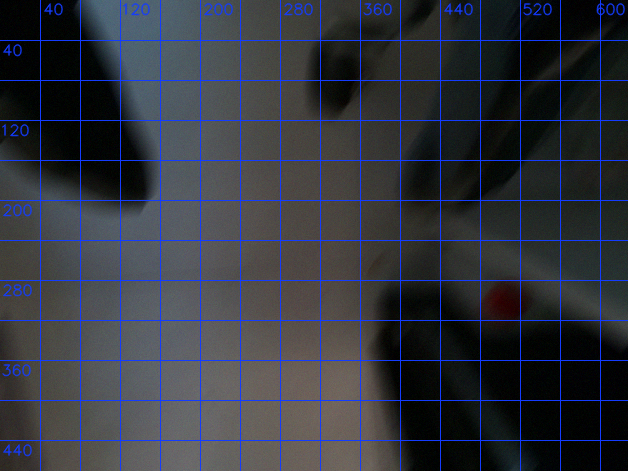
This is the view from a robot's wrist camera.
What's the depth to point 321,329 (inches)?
27.7
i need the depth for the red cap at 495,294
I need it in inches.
18.0
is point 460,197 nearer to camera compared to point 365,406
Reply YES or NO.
YES.
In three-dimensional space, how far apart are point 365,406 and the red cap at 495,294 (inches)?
15.3
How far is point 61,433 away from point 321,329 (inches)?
21.9
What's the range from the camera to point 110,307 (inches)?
27.7
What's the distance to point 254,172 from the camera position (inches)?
25.7
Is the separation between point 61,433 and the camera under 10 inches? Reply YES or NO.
NO.
